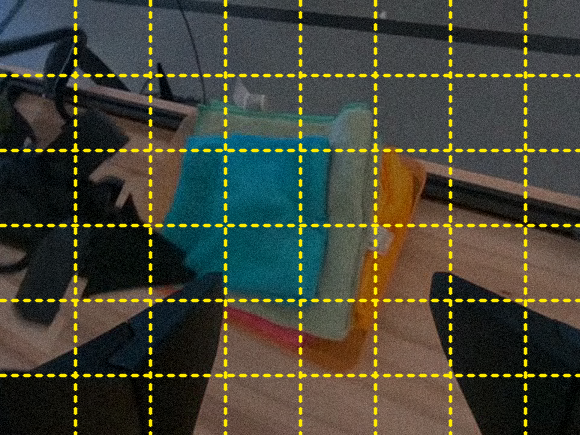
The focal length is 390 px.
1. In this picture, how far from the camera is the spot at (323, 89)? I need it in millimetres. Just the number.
1454
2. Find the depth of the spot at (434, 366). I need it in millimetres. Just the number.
331
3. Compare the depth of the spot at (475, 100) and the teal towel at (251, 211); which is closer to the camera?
teal towel at (251, 211)
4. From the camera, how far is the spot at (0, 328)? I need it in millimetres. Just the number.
465
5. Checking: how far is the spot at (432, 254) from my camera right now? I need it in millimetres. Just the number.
365
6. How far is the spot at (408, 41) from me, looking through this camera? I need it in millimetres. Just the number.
1442
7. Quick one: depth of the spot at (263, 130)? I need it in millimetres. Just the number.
368
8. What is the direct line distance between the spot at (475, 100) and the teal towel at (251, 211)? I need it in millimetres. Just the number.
1204
